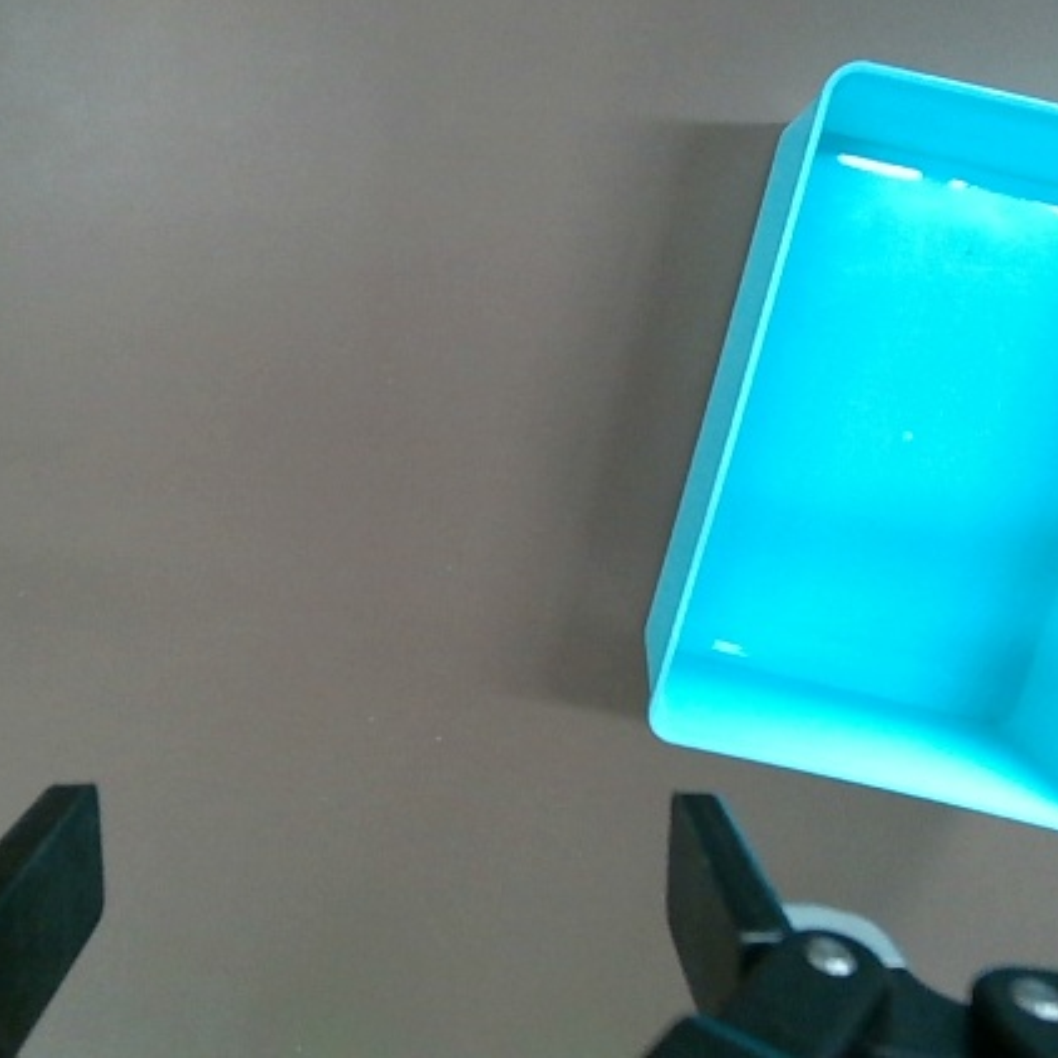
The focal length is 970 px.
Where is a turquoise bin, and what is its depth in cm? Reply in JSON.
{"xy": [966, 507], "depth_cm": 54.3}
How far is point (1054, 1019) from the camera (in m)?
0.092
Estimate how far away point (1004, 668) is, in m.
0.560
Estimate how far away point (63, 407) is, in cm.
56.1
